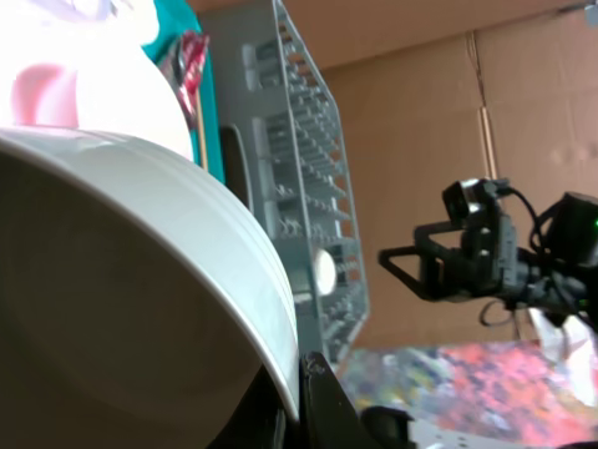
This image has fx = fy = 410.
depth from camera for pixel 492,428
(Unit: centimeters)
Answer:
100.9 centimeters.
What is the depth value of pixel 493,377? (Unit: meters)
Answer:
1.014 meters.
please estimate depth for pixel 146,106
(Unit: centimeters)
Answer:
30.6 centimeters.
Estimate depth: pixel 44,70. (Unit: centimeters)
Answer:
24.6 centimeters.
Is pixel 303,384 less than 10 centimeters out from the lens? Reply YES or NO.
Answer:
YES.
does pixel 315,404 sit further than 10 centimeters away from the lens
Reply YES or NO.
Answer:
NO.
